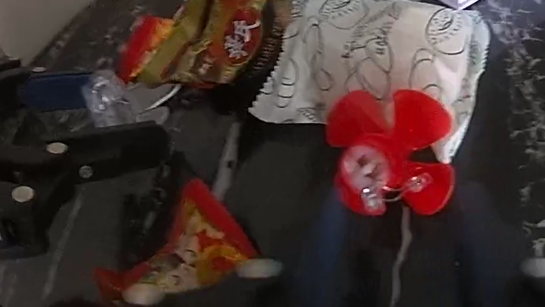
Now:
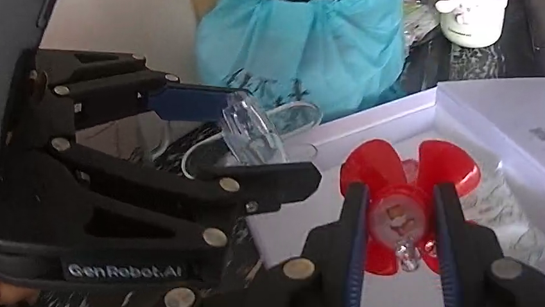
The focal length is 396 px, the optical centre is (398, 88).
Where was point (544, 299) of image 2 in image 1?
on the gripper
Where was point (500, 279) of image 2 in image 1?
on the gripper
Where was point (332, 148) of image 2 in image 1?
out of view
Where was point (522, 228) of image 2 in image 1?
out of view
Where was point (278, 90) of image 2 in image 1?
out of view
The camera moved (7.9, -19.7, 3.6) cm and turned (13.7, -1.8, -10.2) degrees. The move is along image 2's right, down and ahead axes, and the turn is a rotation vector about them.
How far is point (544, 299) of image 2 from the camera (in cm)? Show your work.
In image 1: it moves with the camera, so can't triangulate
Depth by eye ≈ 6.5 cm
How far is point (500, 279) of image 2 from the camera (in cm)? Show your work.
In image 1: it moves with the camera, so can't triangulate
Depth by eye ≈ 7.2 cm
